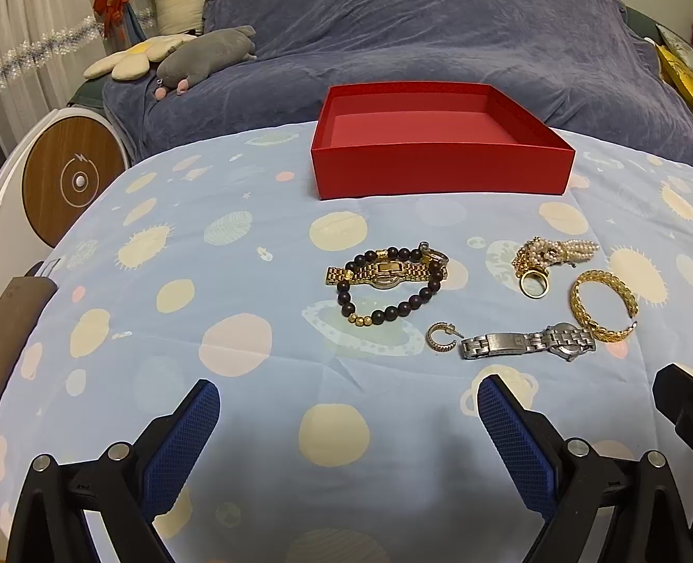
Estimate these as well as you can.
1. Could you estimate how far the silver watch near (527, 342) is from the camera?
~15.9 centimetres.
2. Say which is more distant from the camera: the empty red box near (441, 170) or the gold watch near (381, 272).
The empty red box.
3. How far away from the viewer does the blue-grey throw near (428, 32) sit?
~88.4 centimetres.
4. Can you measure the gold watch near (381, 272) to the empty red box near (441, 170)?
~11.5 centimetres.
